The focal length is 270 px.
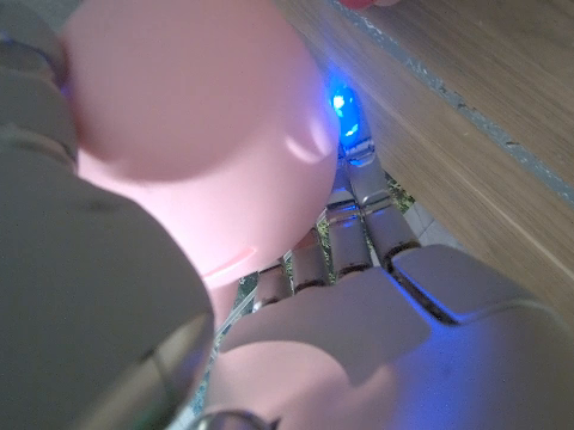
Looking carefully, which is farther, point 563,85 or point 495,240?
point 495,240

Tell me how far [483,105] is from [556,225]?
5.82 inches

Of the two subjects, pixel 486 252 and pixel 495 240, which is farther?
pixel 486 252

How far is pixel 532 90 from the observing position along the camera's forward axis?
0.206 metres

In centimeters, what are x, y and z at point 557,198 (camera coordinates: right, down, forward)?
(26.6, -1.5, 25.0)

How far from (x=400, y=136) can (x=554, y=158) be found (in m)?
0.201

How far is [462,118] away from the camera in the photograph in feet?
0.929

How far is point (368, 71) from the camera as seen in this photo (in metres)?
0.361

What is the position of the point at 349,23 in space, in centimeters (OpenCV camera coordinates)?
(7.8, -21.6, 33.0)

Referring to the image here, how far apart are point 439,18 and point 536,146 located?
137mm

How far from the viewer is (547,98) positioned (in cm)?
20.1

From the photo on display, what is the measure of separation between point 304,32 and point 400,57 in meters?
0.194

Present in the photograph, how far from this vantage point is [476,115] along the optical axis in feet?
0.871

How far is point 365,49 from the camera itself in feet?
1.110

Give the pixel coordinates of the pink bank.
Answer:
[191,142]

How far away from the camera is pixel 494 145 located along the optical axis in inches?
10.68

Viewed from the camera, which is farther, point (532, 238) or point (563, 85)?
point (532, 238)

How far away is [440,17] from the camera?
0.229 meters
